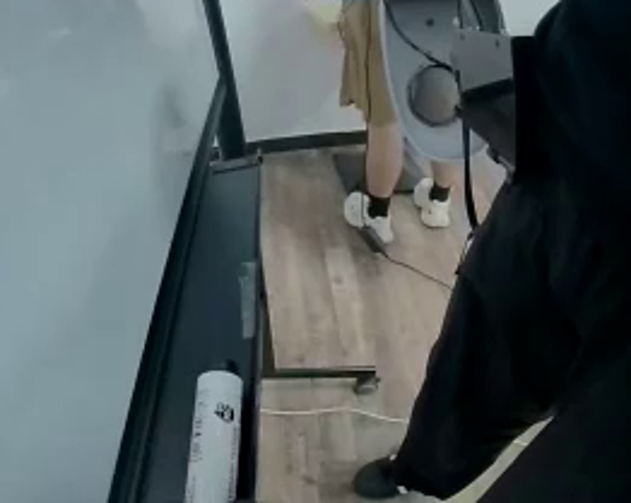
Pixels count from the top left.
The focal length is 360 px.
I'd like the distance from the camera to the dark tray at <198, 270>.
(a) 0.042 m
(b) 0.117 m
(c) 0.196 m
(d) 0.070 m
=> c
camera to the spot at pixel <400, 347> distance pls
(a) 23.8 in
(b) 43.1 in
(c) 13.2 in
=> b
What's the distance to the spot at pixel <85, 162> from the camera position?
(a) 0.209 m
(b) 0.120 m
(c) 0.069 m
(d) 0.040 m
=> b
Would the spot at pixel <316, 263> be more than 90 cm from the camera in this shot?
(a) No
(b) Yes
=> b
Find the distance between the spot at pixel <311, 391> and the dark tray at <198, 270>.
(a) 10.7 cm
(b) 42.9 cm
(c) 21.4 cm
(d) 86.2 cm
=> d
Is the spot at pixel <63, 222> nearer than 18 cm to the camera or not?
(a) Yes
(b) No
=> a
